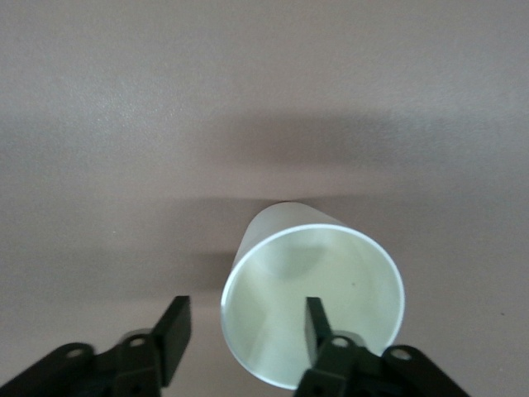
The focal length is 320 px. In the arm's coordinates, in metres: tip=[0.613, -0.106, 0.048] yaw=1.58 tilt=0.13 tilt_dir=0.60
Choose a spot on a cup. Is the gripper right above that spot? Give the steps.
Cup: pixel (285, 289)
Going straight down, the gripper lands at: (246, 323)
Gap right in the picture ≈ 0.025 m
Gap up in the picture ≈ -0.003 m
Picture right, in the arm's axes = (cos(yaw), sin(yaw)) = (cos(1.58), sin(1.58)) = (-0.009, 1.000)
Picture up, in the arm's axes = (-sin(yaw), cos(yaw)) = (-1.000, -0.009)
Move = gap right · picture right + gap up · picture up = 0.025 · (-0.009, 1.000) + (-0.003) · (-1.000, -0.009) = (0.003, 0.025) m
Goal = tip + move = (0.613, -0.106) + (0.003, 0.025) = (0.616, -0.081) m
Length of the move = √(0.003² + 0.025²) = 0.025 m
Lined up (within 0.02 m)? 0.025 ≥ 0.02, so no
